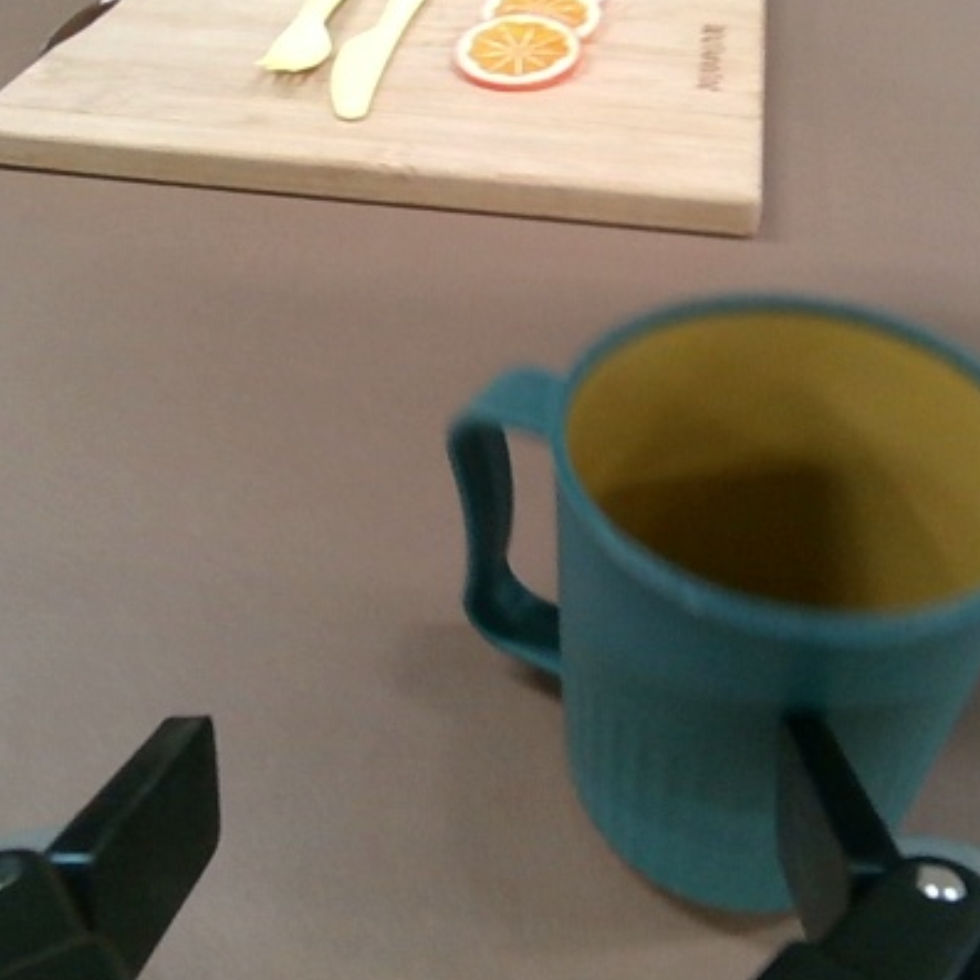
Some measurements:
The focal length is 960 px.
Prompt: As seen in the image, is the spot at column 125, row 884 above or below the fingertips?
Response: Below.

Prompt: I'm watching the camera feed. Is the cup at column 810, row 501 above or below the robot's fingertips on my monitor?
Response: Above.

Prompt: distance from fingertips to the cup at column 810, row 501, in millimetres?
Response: About 82 mm.

